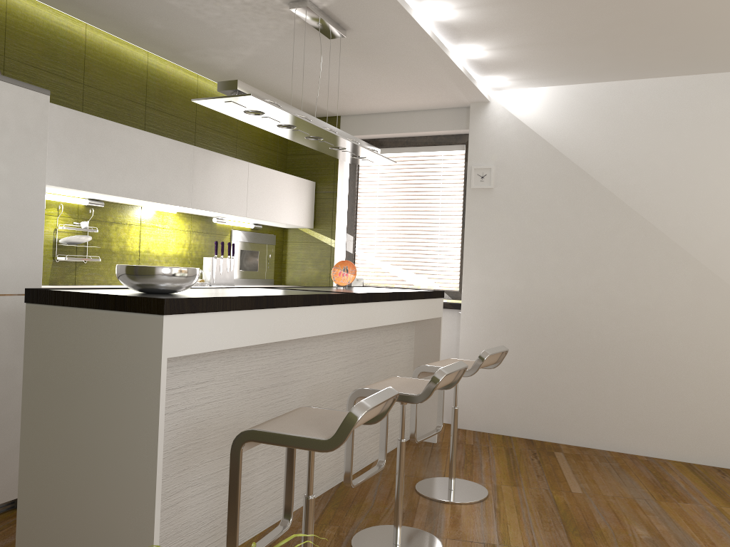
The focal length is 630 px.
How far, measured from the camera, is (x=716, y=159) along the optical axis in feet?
14.5

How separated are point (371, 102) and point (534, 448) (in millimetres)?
3039

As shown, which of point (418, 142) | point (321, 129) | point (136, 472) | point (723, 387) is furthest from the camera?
point (418, 142)

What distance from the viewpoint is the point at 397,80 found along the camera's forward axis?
466cm

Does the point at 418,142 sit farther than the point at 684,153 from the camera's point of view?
Yes

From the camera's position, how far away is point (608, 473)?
4.14m

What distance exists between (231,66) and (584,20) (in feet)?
7.79

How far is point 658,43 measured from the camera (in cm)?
394

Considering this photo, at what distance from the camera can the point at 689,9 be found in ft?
11.3

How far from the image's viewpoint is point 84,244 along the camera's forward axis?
395 centimetres

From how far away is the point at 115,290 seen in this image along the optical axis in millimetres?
2563

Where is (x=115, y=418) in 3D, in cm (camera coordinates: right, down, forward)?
(-84, 49, 212)

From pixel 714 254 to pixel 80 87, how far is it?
14.2 feet

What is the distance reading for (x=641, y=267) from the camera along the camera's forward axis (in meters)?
4.62

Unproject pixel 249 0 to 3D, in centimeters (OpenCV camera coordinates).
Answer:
(-62, -145, 336)

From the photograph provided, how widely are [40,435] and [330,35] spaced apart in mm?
2634

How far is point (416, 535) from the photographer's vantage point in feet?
9.82

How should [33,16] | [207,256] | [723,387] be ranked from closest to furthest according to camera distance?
1. [33,16]
2. [723,387]
3. [207,256]

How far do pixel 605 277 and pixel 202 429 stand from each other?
3.32m

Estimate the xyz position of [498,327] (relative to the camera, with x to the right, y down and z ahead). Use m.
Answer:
(1.07, 0.44, 5.05)

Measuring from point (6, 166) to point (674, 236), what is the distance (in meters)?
4.21

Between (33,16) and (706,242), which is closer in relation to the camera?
(33,16)

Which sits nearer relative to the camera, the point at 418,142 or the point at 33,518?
the point at 33,518
